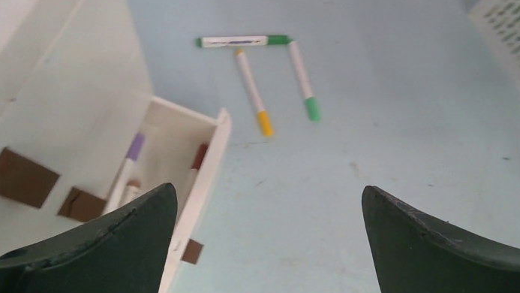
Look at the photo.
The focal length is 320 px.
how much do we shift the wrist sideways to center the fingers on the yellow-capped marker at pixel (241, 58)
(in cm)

Measured sideways from the fingers, the position of the yellow-capped marker at pixel (241, 58) is 3.6 centimeters to the left.

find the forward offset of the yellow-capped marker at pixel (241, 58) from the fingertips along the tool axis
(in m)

The fingertips would draw even with the yellow-capped marker at pixel (241, 58) after a forward move of 0.285 meters.

